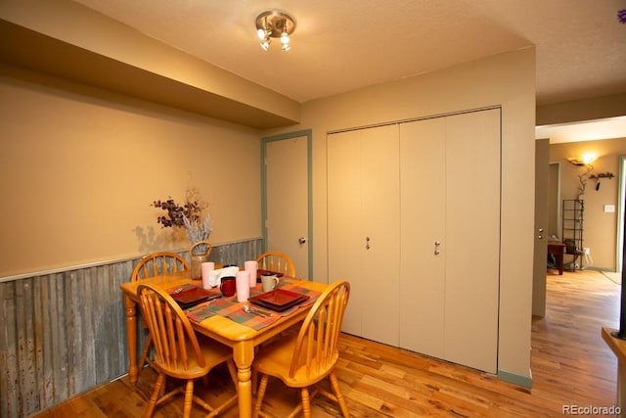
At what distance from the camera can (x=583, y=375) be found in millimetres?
2119

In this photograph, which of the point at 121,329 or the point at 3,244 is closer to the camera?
the point at 3,244

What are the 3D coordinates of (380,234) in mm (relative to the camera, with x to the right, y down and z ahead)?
(641, 240, 2592)

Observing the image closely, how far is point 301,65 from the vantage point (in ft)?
7.29

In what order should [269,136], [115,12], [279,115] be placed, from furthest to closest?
1. [269,136]
2. [279,115]
3. [115,12]

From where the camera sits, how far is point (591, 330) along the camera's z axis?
2.87 meters

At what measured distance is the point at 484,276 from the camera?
2.14 metres

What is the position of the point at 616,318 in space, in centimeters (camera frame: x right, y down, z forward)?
(342, 123, 309)

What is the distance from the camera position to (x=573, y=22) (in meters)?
1.70

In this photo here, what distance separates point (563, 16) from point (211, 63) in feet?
7.77

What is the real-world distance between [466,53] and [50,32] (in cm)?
259

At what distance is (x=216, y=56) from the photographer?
2094mm

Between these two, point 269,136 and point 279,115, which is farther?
point 269,136

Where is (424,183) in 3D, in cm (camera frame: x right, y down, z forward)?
(96, -22, 236)

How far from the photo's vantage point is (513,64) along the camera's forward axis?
6.55 feet

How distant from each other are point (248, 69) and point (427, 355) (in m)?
2.89

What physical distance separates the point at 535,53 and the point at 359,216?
1.80 meters

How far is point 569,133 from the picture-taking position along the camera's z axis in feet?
15.2

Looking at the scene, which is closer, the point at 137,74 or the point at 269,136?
the point at 137,74

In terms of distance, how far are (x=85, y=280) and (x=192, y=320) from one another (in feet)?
3.69

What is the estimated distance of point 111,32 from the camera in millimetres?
1646

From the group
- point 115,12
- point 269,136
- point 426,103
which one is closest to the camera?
point 115,12

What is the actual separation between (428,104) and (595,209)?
5.42 meters
